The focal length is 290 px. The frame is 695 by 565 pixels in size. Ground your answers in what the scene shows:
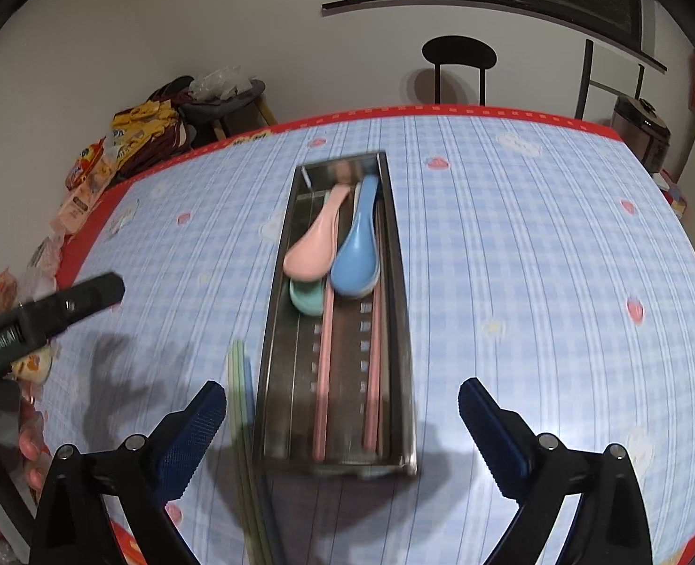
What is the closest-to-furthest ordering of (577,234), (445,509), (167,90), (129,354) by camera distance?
(445,509) → (577,234) → (129,354) → (167,90)

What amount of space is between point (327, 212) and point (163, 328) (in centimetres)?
21.2

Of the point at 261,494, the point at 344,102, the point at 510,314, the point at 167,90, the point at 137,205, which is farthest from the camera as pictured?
the point at 344,102

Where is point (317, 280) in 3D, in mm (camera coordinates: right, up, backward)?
(-23, 2, -223)

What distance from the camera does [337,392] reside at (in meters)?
0.196

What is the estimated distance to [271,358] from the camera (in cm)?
17.9

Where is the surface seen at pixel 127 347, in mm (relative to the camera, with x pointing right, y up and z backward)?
(-262, -74, -264)

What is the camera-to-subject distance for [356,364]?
0.205 m

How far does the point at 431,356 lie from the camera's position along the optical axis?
19.7cm

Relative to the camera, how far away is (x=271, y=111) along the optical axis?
107.6 cm

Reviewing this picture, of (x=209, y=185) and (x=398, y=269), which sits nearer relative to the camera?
(x=398, y=269)

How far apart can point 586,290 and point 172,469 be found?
0.296 m

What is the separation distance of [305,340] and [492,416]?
0.166m

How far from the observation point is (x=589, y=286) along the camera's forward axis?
7.52 inches

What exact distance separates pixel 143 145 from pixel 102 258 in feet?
1.527

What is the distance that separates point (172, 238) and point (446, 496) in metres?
0.423

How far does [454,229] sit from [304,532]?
27.8cm

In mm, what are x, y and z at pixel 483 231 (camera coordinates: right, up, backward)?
(126, 48, -245)

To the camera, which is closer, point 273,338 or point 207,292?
point 273,338

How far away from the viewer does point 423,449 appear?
162 millimetres

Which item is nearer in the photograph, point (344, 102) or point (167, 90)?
point (167, 90)

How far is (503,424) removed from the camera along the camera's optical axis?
0.239 ft

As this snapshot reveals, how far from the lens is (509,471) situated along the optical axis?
0.061m
